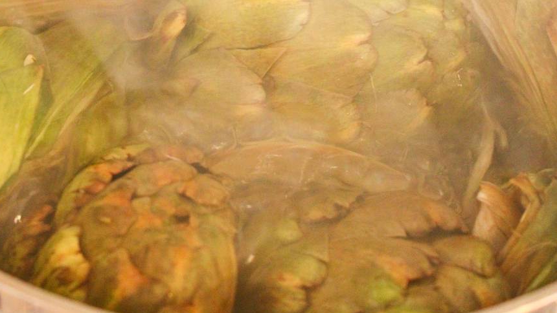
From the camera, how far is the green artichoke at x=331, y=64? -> 0.458 m
